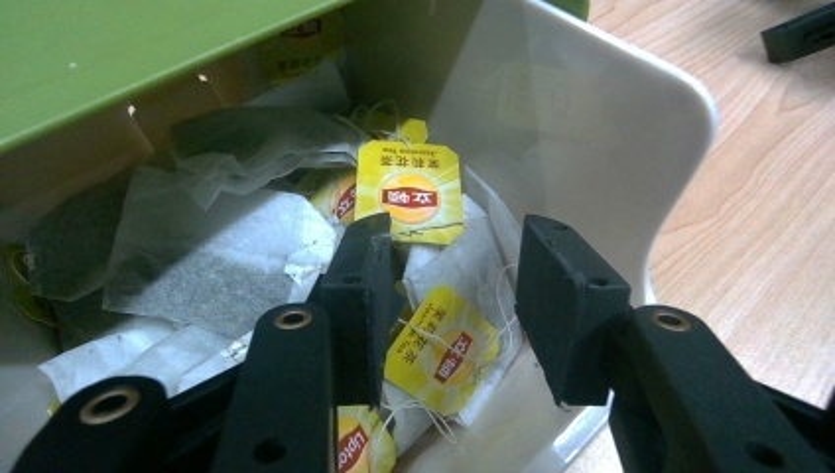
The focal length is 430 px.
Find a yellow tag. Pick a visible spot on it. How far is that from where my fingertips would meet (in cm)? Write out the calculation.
Where the fingertips would meet: pixel (456, 261), depth ≈ 11.2 cm
Yellow tag: pixel (444, 349), depth ≈ 11.3 cm
Forward = object depth − fingertip depth = 11.3 − 11.2 = 0.1 cm
Right of the fingertips ≈ -0.3 cm
Down from the fingertips ≈ 2.3 cm
Straight-line distance = √(forward² + right² + down²) = √(0.1² + (-0.3)² + 2.3²) = 2.3 cm
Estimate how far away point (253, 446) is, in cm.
4.8
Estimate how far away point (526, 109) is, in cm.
10.4
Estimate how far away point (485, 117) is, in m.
0.117
